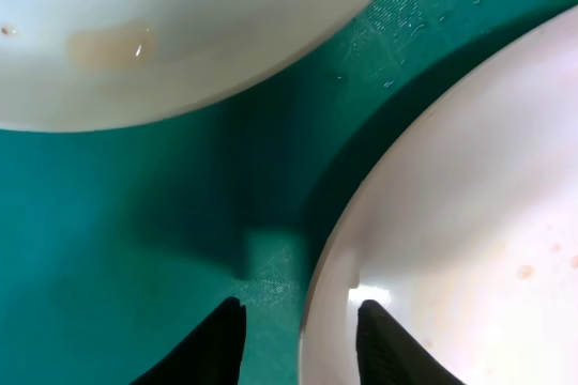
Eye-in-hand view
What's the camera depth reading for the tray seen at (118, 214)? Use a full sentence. The range from the camera to the tray seen at (118, 214) is 3.9 inches.
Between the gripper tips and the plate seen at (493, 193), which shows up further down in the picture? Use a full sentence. The gripper tips are further down in the picture.
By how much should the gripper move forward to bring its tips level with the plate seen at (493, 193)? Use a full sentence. To be level with the plate seen at (493, 193), the gripper must still advance 0.6 inches.
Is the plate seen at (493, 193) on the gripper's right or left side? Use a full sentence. Aligning the TCP with the plate seen at (493, 193) requires a shift to the right.
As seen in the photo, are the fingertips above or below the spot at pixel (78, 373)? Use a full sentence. The fingertips appear above the spot at pixel (78, 373) in the photo.
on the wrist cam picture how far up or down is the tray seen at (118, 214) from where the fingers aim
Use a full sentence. Aligning the fingers with the tray seen at (118, 214), as seen in the wrist camera, takes a vertical move of 0.9 inches up.
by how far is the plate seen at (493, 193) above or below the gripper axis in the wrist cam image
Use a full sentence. The end-effector-frame vertical offset from the gripper line to the plate seen at (493, 193) comes out to 1.2 inches up.
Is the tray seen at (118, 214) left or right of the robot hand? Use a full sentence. For alignment with the tray seen at (118, 214), the direction of travel is left.
